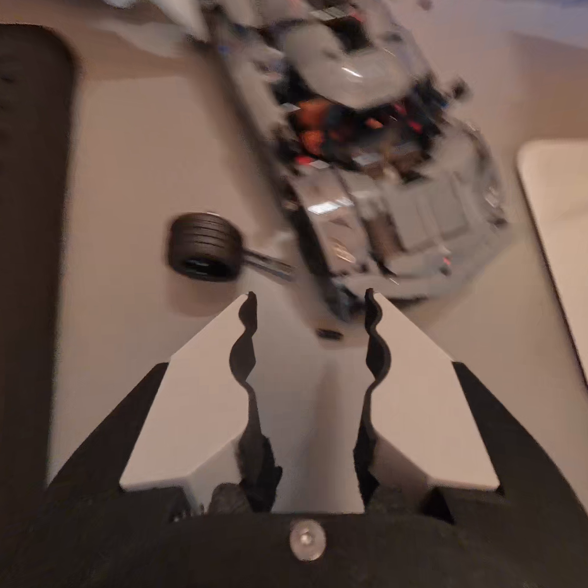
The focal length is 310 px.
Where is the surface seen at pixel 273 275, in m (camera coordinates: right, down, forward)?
(-0.012, -0.010, 0.206)

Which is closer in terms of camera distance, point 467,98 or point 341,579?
point 341,579

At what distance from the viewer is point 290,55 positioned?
0.618 ft

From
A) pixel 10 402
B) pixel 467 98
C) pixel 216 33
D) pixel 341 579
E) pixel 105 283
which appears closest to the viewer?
pixel 341 579

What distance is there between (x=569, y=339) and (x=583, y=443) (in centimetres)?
6.8

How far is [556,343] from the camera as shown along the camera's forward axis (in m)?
0.20

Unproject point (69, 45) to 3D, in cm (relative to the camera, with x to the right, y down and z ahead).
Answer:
(-15.2, -16.7, 24.2)

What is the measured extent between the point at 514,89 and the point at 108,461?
383 millimetres

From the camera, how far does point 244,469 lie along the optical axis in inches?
2.76

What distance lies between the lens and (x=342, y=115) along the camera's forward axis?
18.3cm

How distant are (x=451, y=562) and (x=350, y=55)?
0.708ft

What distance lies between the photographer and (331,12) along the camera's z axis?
7.38 inches

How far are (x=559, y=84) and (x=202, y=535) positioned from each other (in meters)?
0.42

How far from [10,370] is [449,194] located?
244 mm

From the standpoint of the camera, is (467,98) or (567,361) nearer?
(567,361)

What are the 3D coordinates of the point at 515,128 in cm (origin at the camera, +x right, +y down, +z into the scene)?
(18.7, -13.7, 26.7)

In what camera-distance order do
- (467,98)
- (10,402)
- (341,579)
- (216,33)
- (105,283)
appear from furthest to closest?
(467,98) > (216,33) > (105,283) > (10,402) > (341,579)

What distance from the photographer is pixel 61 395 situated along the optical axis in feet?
0.57

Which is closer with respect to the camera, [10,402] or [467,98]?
[10,402]

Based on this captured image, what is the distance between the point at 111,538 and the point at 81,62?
313 mm

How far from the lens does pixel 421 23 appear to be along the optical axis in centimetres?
30.0

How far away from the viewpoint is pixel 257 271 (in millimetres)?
206

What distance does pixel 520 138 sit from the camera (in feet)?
0.87
